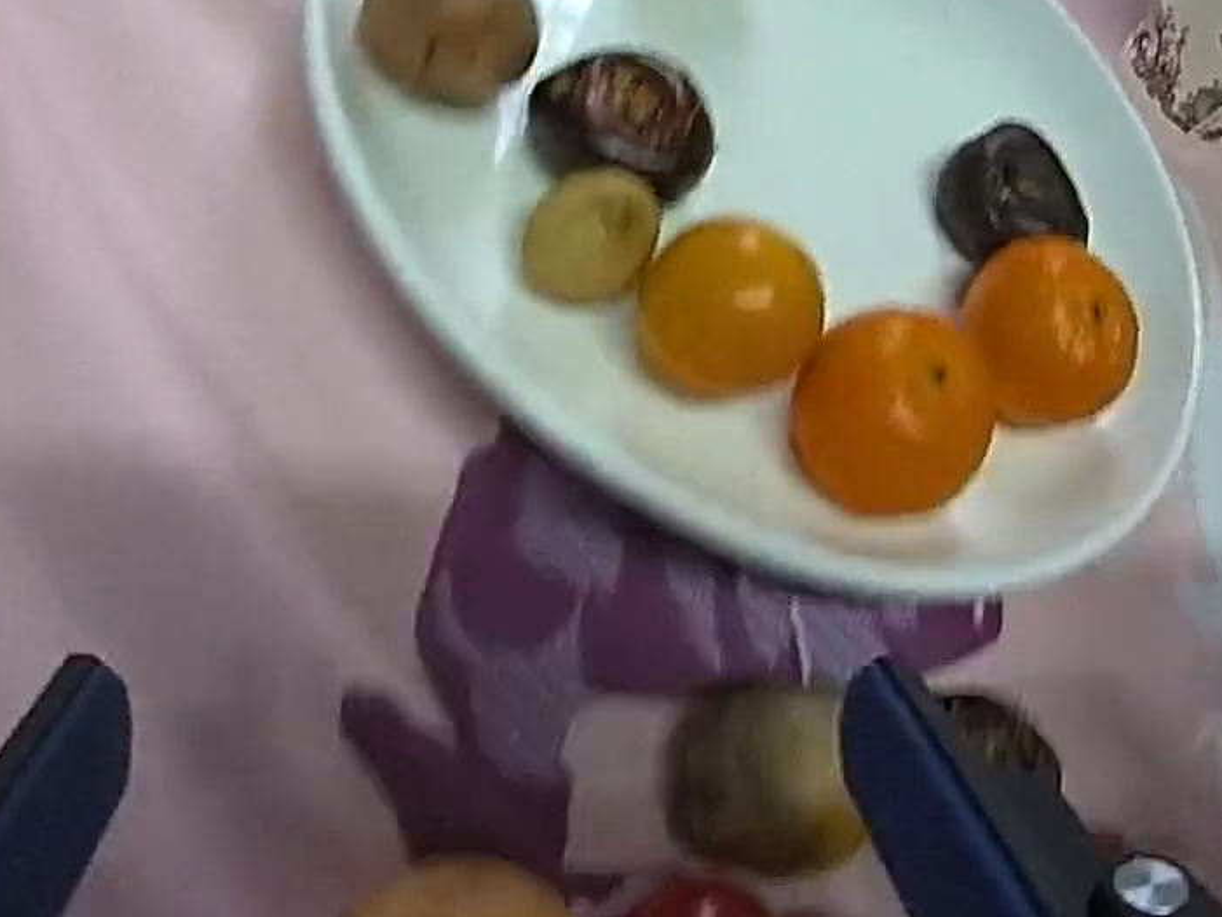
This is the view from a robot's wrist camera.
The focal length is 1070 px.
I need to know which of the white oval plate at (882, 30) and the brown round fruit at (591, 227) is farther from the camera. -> Given the white oval plate at (882, 30) and the brown round fruit at (591, 227), the farther one from the lens is the white oval plate.
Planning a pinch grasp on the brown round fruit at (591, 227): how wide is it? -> The brown round fruit at (591, 227) measures 25 mm across.
